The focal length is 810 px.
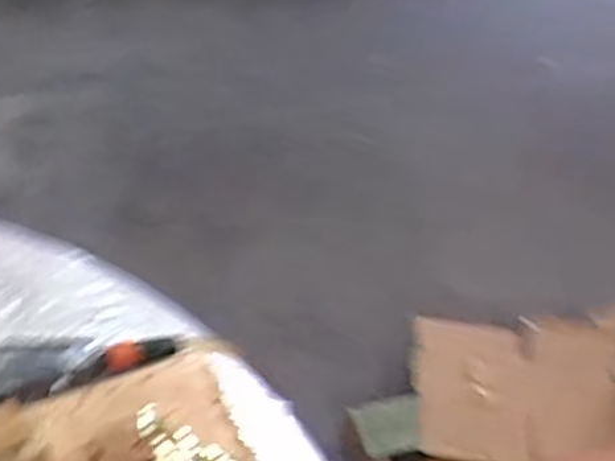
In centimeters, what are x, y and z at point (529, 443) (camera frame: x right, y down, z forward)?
(39.2, 38.9, 155.4)

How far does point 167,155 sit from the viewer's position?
191.6 cm

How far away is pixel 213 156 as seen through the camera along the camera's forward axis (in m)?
2.058

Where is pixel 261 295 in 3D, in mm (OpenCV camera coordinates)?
(-105, 145, 1814)

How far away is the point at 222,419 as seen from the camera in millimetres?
781

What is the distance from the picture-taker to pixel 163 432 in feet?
2.468

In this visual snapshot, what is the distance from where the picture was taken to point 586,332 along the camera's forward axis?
5.440ft

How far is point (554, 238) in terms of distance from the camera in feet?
6.765

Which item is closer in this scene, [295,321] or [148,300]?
[148,300]

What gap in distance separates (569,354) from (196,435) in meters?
1.082

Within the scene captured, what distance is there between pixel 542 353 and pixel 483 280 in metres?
0.416

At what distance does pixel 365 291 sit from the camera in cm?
191.4

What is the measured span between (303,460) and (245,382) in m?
0.096

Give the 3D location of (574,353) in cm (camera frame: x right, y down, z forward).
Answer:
(49.3, 23.8, 165.8)

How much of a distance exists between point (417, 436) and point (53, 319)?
0.878m

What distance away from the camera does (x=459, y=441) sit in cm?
152.8

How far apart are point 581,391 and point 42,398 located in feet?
3.851

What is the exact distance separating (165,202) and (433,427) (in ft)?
2.494

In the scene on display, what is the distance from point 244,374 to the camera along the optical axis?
82.2 centimetres
